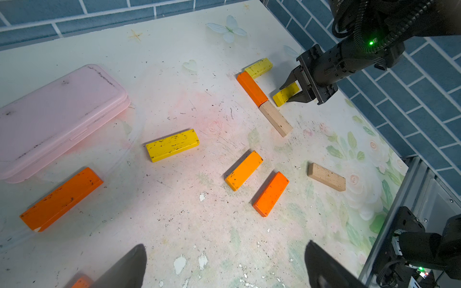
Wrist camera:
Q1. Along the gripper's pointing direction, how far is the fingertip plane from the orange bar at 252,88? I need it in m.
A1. 0.340 m

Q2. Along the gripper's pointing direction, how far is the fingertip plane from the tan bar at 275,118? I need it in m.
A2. 0.302 m

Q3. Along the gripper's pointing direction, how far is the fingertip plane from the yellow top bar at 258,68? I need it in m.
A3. 0.397 m

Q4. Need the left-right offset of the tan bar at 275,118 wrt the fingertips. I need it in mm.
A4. 115 mm to the right

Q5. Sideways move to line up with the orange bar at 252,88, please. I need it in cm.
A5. 6.3 cm to the right

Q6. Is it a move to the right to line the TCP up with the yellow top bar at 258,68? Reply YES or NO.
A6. YES

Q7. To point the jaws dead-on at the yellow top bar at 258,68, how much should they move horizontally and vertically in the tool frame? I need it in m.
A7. 0.084 m to the right and 0.082 m up

